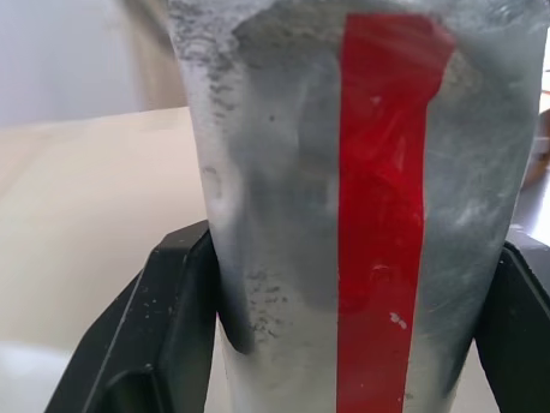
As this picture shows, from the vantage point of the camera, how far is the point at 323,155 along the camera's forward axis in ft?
0.196

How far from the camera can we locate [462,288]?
0.229ft

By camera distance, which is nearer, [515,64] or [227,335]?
[515,64]

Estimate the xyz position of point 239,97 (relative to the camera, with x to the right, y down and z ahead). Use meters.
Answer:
(-0.004, -0.014, 0.061)

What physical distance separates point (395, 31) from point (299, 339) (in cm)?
4.7

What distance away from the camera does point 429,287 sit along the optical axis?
0.222 ft

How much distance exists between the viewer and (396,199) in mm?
61

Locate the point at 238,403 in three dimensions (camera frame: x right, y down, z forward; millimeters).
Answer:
(-7, 41, 97)

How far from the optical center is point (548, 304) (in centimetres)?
6.4

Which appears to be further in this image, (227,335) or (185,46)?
(227,335)

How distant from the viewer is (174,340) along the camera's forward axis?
65mm

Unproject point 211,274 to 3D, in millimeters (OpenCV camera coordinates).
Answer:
(-11, 12, 86)

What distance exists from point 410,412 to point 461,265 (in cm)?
3.4

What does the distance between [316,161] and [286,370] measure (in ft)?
0.126

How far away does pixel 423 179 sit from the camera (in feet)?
0.196

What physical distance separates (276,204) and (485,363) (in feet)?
0.169

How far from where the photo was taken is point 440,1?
0.055 m

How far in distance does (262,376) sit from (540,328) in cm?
4.5

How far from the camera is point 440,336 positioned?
0.245 feet

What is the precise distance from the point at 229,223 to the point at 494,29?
43 mm
